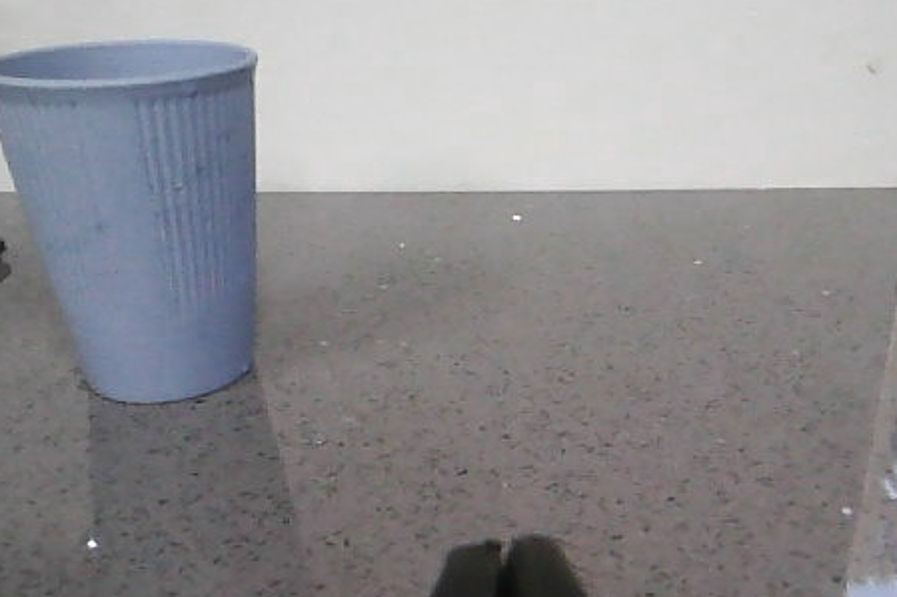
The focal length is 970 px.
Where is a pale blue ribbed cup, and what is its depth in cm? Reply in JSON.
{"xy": [132, 220], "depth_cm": 29.4}
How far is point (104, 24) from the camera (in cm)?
53.4
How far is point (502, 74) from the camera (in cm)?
55.4
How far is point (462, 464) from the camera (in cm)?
29.4
